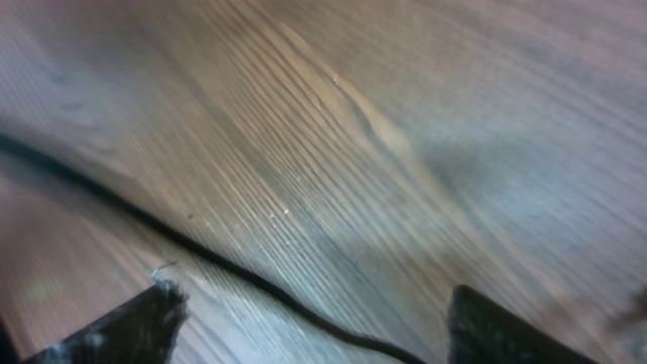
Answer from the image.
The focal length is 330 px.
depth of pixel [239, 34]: 231 mm
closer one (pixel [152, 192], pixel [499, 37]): Pixel [499, 37]
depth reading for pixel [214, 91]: 236 mm
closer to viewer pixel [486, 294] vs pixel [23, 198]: Pixel [486, 294]
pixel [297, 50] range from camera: 215 mm
